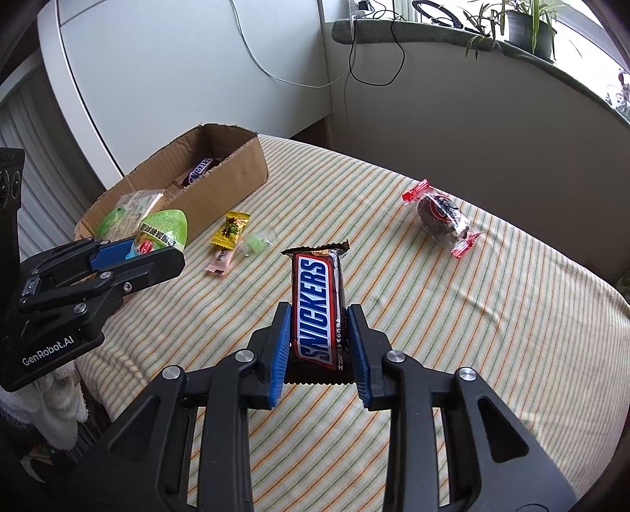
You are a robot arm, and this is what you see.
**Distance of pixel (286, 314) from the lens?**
approximately 4.2 in

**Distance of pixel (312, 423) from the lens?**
approximately 5.1 in

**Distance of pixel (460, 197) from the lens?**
approximately 23.3 in

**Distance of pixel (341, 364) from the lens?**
approximately 4.0 in

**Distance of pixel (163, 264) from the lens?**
approximately 4.4 in

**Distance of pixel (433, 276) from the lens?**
approximately 7.3 in

